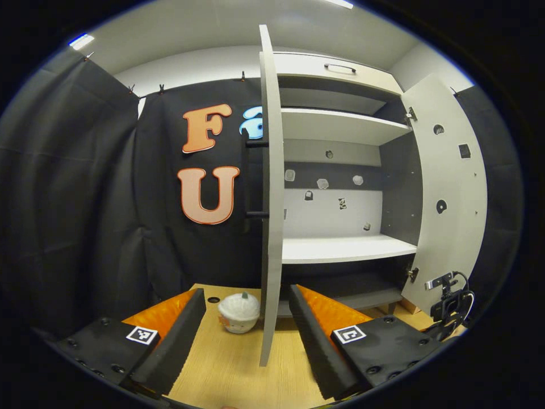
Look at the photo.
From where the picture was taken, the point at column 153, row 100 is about 1341 millimetres away.
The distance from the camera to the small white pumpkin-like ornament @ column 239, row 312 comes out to 771 millimetres.
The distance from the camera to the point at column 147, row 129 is 1351 millimetres.
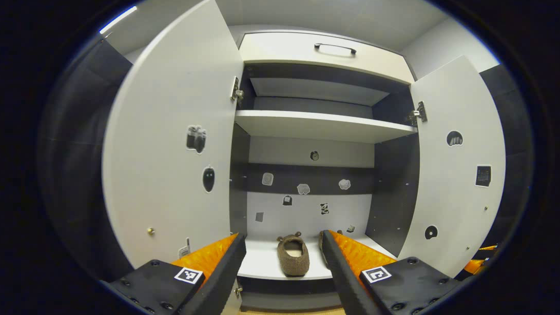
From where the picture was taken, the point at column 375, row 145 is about 615 millimetres away.
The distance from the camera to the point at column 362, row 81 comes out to 426 millimetres.
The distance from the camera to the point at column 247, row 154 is 620 millimetres.
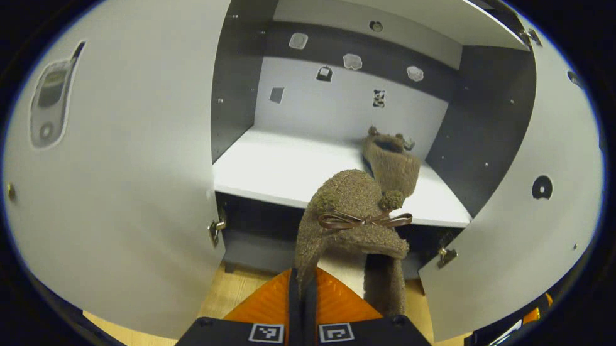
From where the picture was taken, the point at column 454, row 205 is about 404 millimetres away.
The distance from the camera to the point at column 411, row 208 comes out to 352 millimetres.
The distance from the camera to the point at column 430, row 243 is 527 millimetres.
